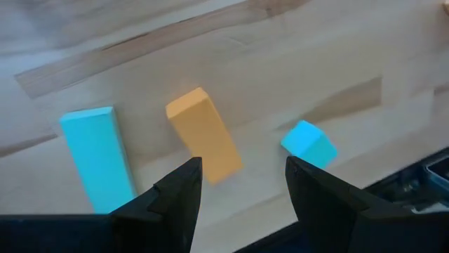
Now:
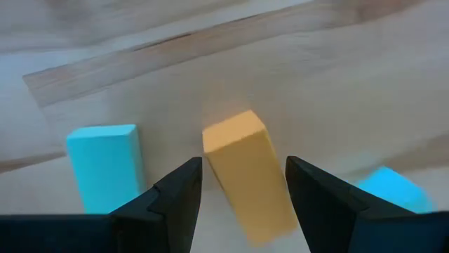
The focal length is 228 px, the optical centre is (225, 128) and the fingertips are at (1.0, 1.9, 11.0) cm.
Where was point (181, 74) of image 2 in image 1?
[143, 64]
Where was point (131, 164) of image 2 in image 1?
[114, 134]
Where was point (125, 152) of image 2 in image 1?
[108, 127]
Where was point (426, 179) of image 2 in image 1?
[332, 127]
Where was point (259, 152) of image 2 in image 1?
[208, 115]
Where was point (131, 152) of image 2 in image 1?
[113, 126]
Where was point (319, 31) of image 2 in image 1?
[240, 26]
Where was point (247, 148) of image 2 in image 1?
[198, 111]
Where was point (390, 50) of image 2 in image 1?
[293, 36]
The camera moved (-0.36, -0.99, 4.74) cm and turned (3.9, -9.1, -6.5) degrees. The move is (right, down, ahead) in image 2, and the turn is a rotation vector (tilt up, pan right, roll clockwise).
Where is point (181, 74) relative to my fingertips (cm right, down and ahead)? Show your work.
In image 1: (143, 64)
Lens distortion: small
Corrected for the turn = (143, 64) rotated by (-3.9, 9.1, 6.5) degrees = (189, 76)
Shift in x = 189 - 181 = 8 px, too small to triangulate
Depth ≈ 11.5 cm
Right of the camera = (x - centre x) × depth / focal length = (181 - 225) × 11.5 / 228 = -2.2 cm
Down from the camera = (y - centre y) × depth / focal length = (74 - 128) × 11.5 / 228 = -2.7 cm
From the fingertips = (right, down, depth) - fingertips = (-2.2, -2.7, 11.5) - (1.0, 1.9, 11.0) = (-3.2, -4.6, 0.5) cm
Is that point where the fingertips would close? no
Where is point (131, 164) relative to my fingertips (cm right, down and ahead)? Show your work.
In image 1: (114, 134)
Lens distortion: small
Corrected for the turn = (114, 134) rotated by (-3.9, 9.1, 6.5) degrees = (155, 139)
Shift in y = 139 - 164 = -25 px
Pixels from centre = 139 - 128 = 11 px
Depth = (focal length × move down - pixels from centre × move ahead) / shift = (228 × (-0.99) - 11 × 4.74) / (-25) = (-225.72 - 52.14) / (-25) = -277.86 / (-25) = 11.1 cm
Right of the camera = (x - centre x) × depth / focal length = (131 - 225) × 11.1 / 228 = -4.6 cm
Down from the camera = (y - centre y) × depth / focal length = (164 - 128) × 11.1 / 228 = 1.8 cm
From the fingertips = (right, down, depth) - fingertips = (-4.6, 1.8, 11.1) - (1.0, 1.9, 11.0) = (-5.6, -0.1, 0.1) cm
Is that point where the fingertips would close? no
